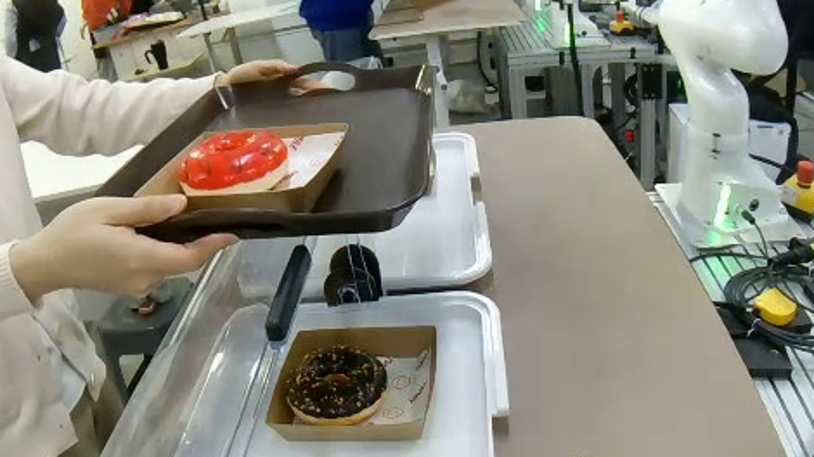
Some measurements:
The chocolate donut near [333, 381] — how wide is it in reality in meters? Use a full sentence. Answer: The breadth of the chocolate donut near [333, 381] is about 0.088 m.
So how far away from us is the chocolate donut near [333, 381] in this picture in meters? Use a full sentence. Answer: The chocolate donut near [333, 381] is at a depth of 0.566 m.
